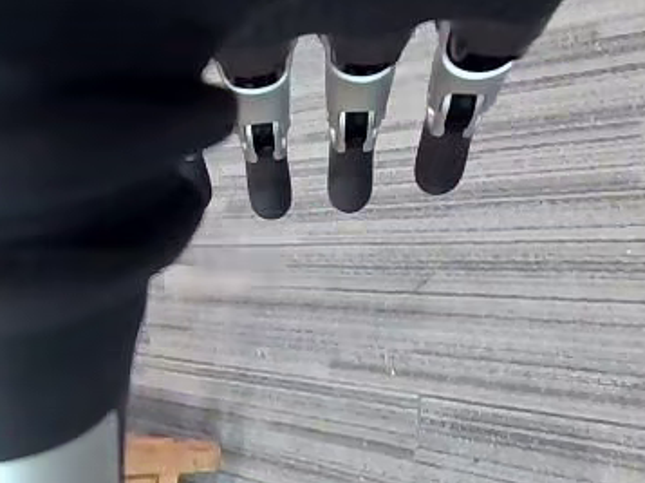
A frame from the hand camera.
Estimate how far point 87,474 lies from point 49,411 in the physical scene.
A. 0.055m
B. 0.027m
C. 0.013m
C.
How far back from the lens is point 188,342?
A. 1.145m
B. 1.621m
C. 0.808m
C.
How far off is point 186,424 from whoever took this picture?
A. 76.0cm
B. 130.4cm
A.
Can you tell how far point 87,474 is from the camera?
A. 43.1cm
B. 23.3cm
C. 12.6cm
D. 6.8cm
D.
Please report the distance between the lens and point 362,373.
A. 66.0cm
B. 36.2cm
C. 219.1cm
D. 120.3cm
A.
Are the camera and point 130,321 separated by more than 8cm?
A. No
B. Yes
A.
